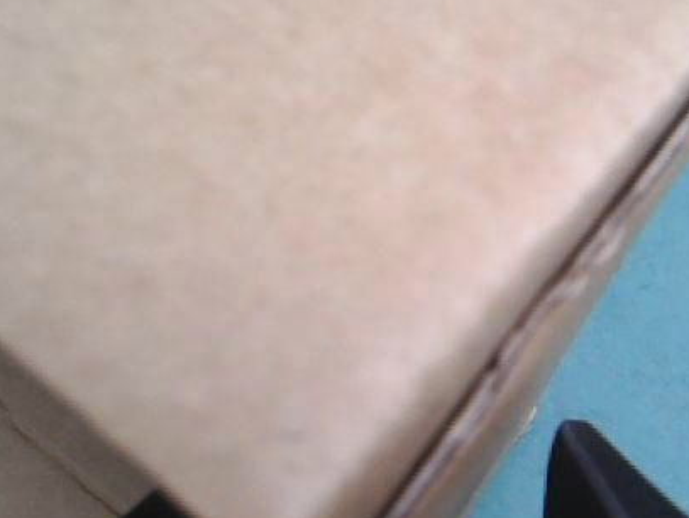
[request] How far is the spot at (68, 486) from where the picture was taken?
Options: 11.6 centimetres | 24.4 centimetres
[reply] 24.4 centimetres
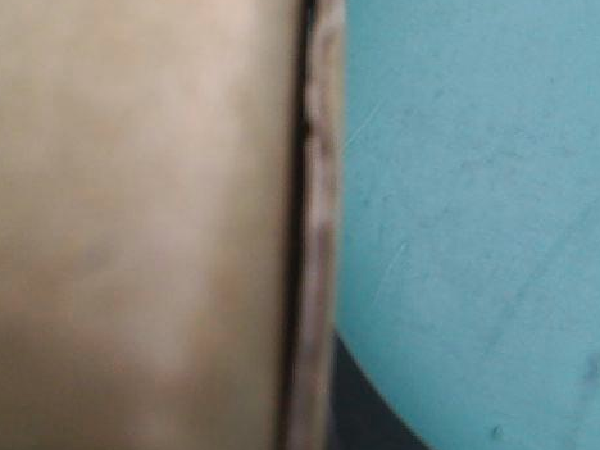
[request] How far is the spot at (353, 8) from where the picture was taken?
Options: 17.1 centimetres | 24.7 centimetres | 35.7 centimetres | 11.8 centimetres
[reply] 24.7 centimetres
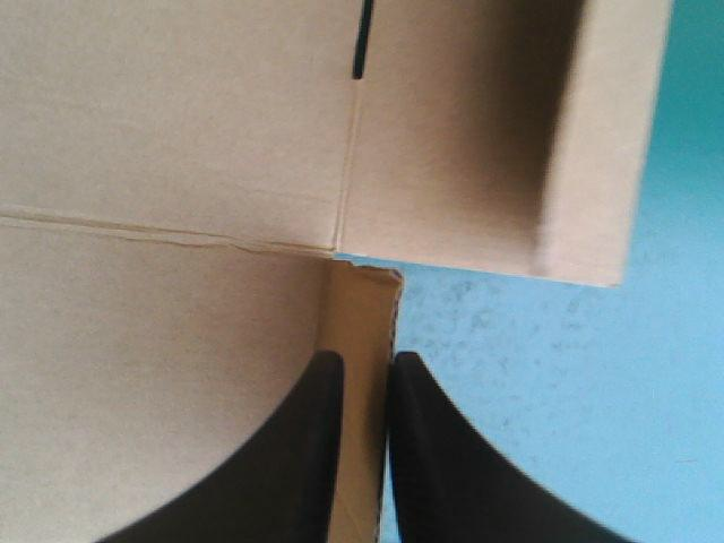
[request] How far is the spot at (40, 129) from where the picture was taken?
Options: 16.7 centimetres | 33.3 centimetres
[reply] 16.7 centimetres
